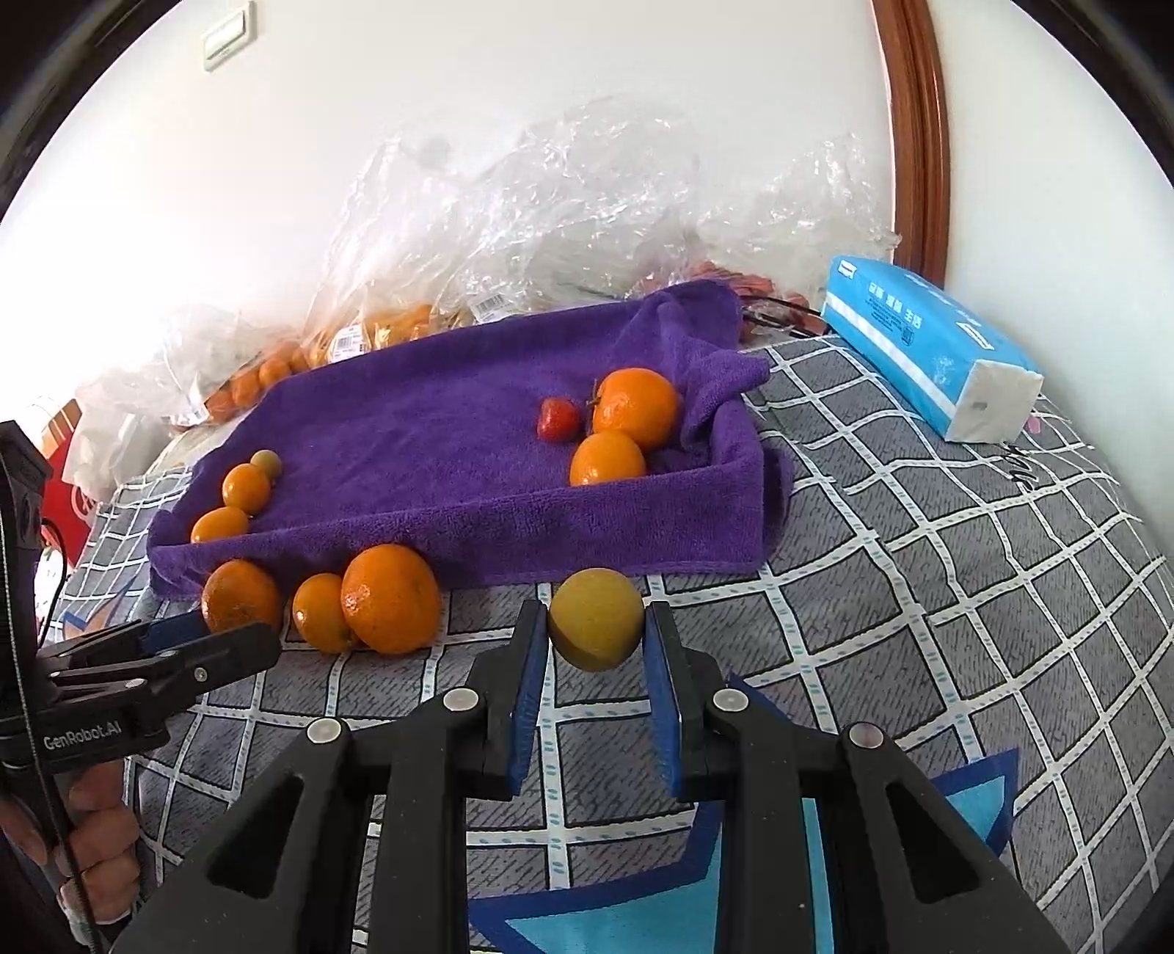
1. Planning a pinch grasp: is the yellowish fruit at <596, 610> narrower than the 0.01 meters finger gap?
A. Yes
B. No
B
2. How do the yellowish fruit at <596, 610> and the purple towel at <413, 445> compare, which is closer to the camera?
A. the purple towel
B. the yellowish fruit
B
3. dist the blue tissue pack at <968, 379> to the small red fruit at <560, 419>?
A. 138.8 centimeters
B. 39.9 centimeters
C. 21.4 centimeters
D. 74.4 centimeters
C
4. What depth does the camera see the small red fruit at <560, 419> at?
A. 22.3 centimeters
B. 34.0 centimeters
A
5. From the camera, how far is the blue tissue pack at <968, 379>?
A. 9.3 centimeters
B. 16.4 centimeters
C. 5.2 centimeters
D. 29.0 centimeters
B
